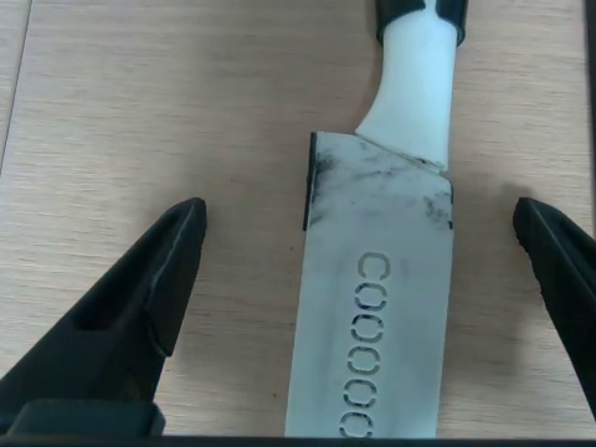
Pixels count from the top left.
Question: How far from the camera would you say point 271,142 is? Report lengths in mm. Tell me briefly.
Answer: The distance from the camera to point 271,142 is 138 millimeters.

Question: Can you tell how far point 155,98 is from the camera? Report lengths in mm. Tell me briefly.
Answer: The depth at point 155,98 is 142 millimeters.

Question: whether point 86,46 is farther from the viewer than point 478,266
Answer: yes

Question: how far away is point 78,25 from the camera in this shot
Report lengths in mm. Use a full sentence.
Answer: In this image, the depth of point 78,25 is roughly 142 millimeters.

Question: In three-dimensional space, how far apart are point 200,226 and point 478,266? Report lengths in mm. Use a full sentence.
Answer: Measured point to point, point 200,226 and point 478,266 are 84 millimeters apart.

